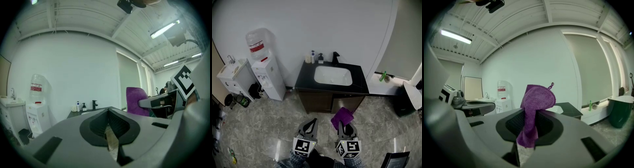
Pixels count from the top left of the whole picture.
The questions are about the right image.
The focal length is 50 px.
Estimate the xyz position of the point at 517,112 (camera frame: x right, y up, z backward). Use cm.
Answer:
(-2.2, -5.1, -7.9)

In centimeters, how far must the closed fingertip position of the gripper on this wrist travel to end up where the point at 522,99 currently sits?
107.7

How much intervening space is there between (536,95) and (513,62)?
1.370 m

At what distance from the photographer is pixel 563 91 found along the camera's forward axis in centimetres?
80.3

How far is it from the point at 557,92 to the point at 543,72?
0.476m

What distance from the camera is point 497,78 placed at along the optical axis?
1497mm

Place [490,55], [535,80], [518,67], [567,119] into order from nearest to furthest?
[567,119], [535,80], [518,67], [490,55]

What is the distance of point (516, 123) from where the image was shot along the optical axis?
6.9 centimetres

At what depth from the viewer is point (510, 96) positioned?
4.132 ft

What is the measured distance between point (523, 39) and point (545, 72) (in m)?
1.237

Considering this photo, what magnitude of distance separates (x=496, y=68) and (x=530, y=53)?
1.343 meters

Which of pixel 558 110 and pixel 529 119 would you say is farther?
pixel 558 110

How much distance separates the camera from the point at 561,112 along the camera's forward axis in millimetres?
557

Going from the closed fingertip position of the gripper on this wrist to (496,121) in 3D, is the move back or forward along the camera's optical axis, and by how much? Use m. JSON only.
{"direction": "back", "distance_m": 0.059}

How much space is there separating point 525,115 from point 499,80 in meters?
1.706

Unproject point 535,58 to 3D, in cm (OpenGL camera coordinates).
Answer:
(13.4, 56.7, -102.2)

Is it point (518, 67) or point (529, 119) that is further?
point (518, 67)

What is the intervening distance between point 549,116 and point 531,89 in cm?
6.4

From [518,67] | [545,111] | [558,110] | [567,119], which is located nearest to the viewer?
[567,119]

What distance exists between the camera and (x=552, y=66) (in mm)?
886

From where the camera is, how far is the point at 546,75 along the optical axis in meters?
0.932

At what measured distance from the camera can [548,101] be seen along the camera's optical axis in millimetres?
97

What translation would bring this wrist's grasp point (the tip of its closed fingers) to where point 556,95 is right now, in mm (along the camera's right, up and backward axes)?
(514, -157, -744)

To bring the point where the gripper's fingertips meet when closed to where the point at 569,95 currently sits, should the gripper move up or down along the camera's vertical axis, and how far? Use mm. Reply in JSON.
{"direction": "down", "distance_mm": 166}

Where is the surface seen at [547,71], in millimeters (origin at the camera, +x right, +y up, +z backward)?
(351, 252, -927)

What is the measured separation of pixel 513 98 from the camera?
121.8 centimetres

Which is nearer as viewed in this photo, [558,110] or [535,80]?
[558,110]
